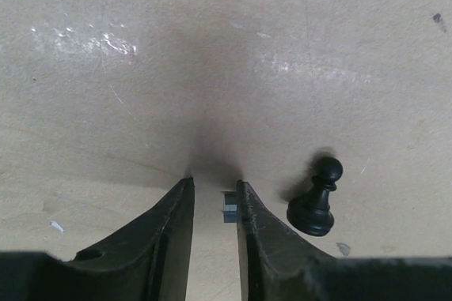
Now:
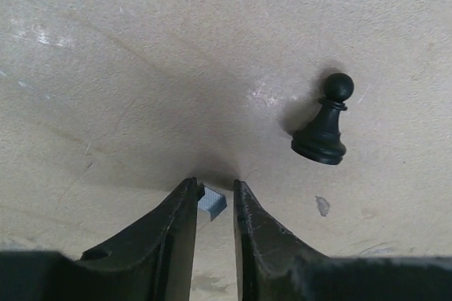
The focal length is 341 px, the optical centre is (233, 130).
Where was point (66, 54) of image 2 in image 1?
[110, 180]
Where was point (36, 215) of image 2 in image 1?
hidden
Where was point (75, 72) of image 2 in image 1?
[119, 190]
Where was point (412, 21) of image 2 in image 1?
[399, 108]
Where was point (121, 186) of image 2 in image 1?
hidden
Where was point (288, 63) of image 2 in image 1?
[292, 156]
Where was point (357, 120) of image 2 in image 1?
[362, 185]
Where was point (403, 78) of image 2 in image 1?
[399, 149]
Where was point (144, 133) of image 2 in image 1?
hidden
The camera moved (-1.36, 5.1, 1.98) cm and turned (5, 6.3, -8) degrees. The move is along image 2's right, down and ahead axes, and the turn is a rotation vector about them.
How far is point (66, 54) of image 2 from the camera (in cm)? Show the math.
Same point in image 1: (110, 180)
Lens distortion: small
Corrected for the turn = (110, 180) rotated by (-5, -6.3, 8) degrees = (55, 192)
Shift in y = 192 - 54 = 138 px
Pixels from centre = 192 - 130 = 62 px
Depth = (focal length × move down - pixels from centre × move ahead) / shift = (341 × 5.1 - 62 × 1.98) / 138 = (1739.1 - 122.76) / 138 = 1616.34 / 138 = 11.7 cm
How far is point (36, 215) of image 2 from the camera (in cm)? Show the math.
Same point in image 1: hidden, so can't triangulate
Depth ≈ 15.0 cm
